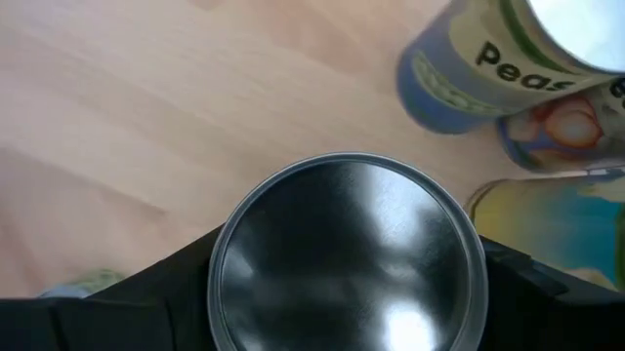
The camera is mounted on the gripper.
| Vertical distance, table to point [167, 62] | 0.0 centimetres |
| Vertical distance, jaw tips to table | 7.6 centimetres |
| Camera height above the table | 18.4 centimetres |
